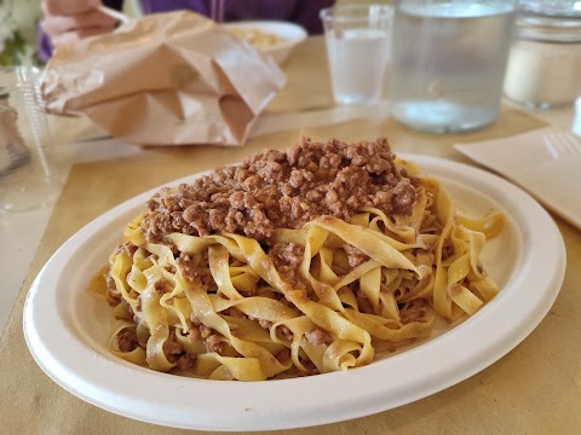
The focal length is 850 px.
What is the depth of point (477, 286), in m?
0.447
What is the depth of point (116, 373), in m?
0.399
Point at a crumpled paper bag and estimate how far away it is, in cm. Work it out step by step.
Position in the image: (165, 81)
Edge pixels: (41, 79), (283, 83)
Size in pixels = √((283 − 41)² + (83 − 79)²) = 242 px
Physical size ≈ 17.8 cm
Depth = focal length × physical size / size in pixels = 850 × 17.8 / 242 = 62.5 cm
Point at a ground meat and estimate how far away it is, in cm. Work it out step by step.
Position in the image: (282, 191)
Edge pixels: (144, 218), (401, 172)
Size in pixels = √((401 − 144)² + (218 − 172)²) = 261 px
Physical size ≈ 14.1 cm
Depth = focal length × physical size / size in pixels = 850 × 14.1 / 261 = 45.9 cm
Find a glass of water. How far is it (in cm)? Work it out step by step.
Position in the image: (357, 51)
Edge pixels: (357, 103), (358, 5)
Size in pixels = √((358 − 357)² + (103 − 5)²) = 98 px
Physical size ≈ 7.9 cm
Depth = focal length × physical size / size in pixels = 850 × 7.9 / 98 = 68.5 cm
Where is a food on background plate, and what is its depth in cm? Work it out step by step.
Position in the image: (292, 265)
Edge pixels: (92, 286), (502, 225)
Size in pixels = √((502 − 92)² + (286 − 225)²) = 415 px
Physical size ≈ 21.8 cm
Depth = focal length × physical size / size in pixels = 850 × 21.8 / 415 = 44.7 cm
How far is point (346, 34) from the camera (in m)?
0.678
